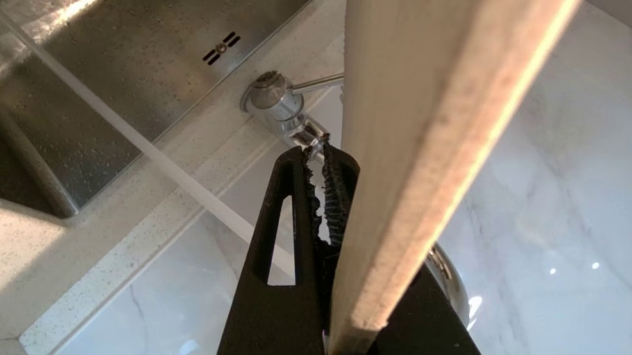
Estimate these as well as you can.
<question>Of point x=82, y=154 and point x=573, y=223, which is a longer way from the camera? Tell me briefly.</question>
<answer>point x=573, y=223</answer>
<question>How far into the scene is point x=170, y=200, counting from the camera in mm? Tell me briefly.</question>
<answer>Around 524 mm.</answer>
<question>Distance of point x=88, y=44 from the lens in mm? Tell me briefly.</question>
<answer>That's 468 mm.</answer>
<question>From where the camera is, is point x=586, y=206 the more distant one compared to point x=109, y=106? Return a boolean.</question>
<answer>true</answer>
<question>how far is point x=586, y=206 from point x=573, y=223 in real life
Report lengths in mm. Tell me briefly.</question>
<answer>Approximately 32 mm.</answer>
